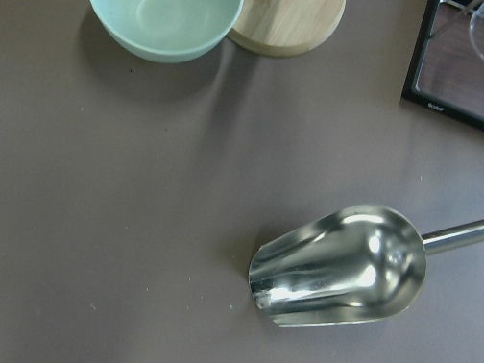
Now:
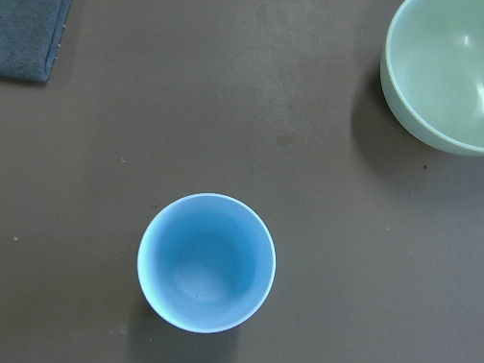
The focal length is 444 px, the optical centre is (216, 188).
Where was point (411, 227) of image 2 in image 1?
[103, 113]
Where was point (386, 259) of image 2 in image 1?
[73, 132]
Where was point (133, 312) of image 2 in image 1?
out of view
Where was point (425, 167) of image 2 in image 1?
[132, 71]
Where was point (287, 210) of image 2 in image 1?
[5, 76]
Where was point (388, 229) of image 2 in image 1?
[83, 110]
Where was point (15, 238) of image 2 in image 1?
out of view
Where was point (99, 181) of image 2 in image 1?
out of view
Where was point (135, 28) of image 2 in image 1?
out of view
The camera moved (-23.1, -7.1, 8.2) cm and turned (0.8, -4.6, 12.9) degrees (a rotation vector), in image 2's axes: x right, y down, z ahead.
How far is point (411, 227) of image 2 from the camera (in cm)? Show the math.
Same point in image 1: (103, 113)
Lens distortion: small
With the camera's turn undone = (103, 113) rotated by (-0.8, 4.6, -12.9) degrees = (127, 143)
Parallax in x = 127 - 411 = -284 px
Pixels from centre = 127 - 216 = -89 px
Depth = (focal length * move right - pixels from centre * move ahead) / parallax = (444 * (-23.1) - (-89) * 8.2) / (-284) = (-10256.4 - (-729.8)) / (-284) = -9526.6 / (-284) = 33.5 cm
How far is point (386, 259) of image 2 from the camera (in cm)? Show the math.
Same point in image 1: (73, 132)
Lens distortion: small
With the camera's turn undone = (73, 132) rotated by (-0.8, 4.6, -12.9) degrees = (103, 168)
Parallax in x = 103 - 386 = -283 px
Pixels from centre = 103 - 216 = -113 px
Depth = (focal length * move right - pixels from centre * move ahead) / parallax = (444 * (-23.1) - (-113) * 8.2) / (-283) = (-10256.4 - (-926.6)) / (-283) = -9329.8 / (-283) = 33.0 cm
